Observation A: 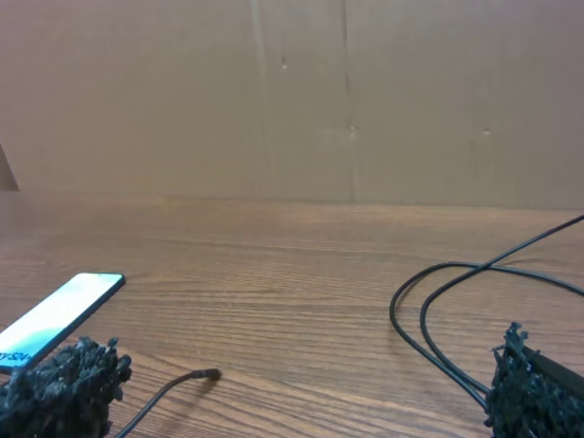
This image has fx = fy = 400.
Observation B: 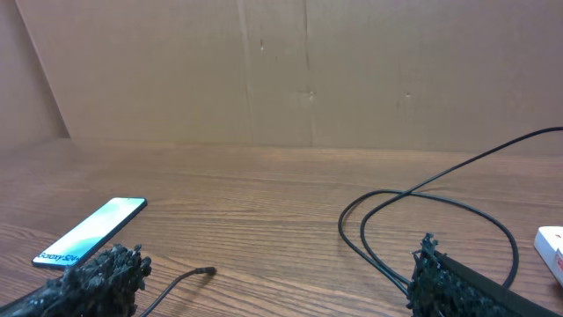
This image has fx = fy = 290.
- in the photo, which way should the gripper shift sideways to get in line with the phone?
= left
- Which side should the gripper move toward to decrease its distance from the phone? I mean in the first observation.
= left
